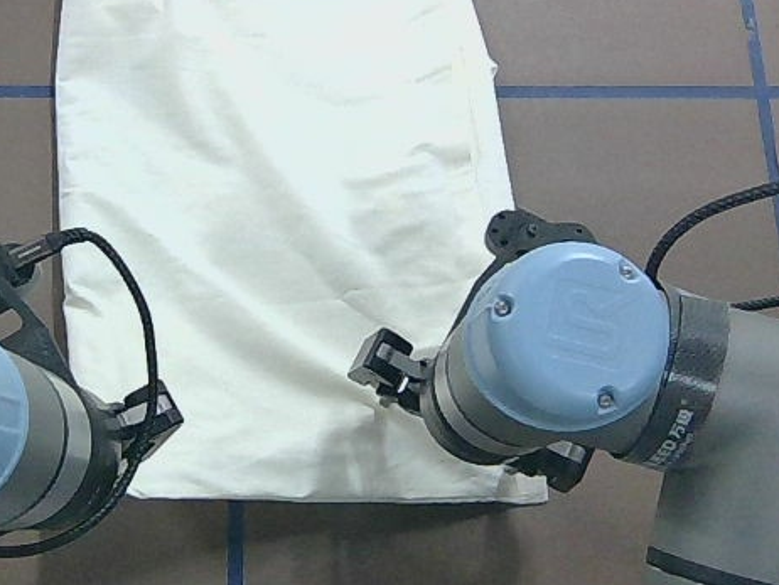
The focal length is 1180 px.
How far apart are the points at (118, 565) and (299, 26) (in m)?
0.417
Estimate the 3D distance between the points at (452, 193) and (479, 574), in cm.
26.7
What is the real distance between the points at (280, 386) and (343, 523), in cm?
10.0
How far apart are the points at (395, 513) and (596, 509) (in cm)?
13.5
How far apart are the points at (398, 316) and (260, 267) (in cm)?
10.4
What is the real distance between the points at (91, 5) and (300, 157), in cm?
19.7
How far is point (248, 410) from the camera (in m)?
0.787
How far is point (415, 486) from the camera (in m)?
0.782
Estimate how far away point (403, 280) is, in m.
0.840
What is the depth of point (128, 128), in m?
0.880
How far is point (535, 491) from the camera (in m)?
0.791
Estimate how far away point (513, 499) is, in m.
0.791
